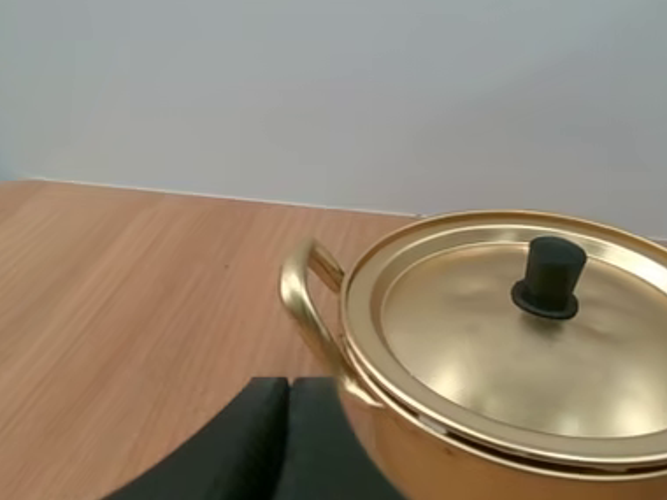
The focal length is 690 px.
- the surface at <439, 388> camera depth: 23.5 cm
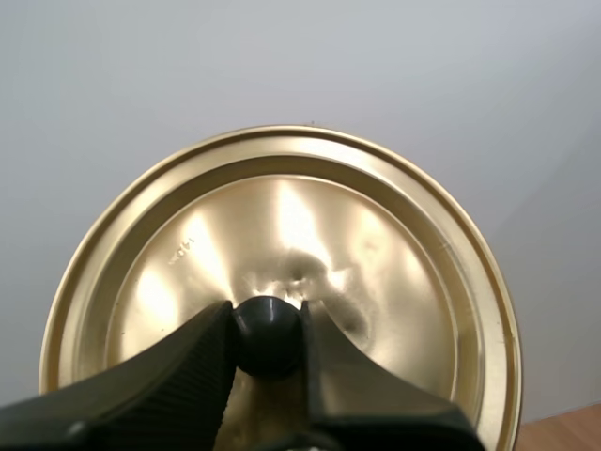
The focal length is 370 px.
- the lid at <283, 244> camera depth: 15.0 cm
